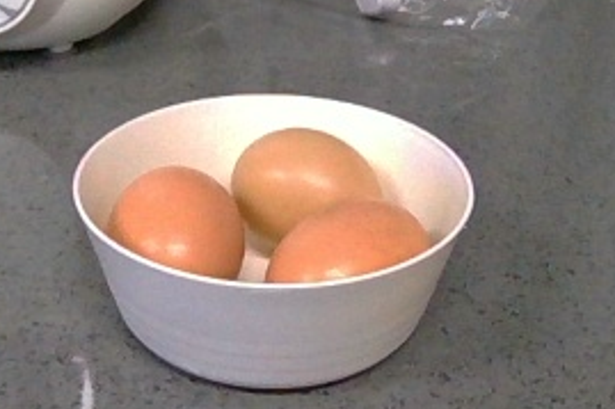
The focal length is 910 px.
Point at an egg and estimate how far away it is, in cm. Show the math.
Pixel: (179, 218)
Edge pixels: (121, 193), (244, 243)
Apparent size = sqrt((244 - 121)^2 + (243 - 193)^2) = 133 px
Actual size: about 4.0 cm
Distance = focal length * actual size / apparent size = 910 * 4.0 / 133 = 27.4 cm
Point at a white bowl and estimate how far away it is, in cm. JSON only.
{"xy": [245, 332], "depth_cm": 23.8}
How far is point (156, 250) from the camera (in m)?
0.260
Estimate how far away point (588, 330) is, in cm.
28.9
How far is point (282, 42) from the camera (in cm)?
51.2
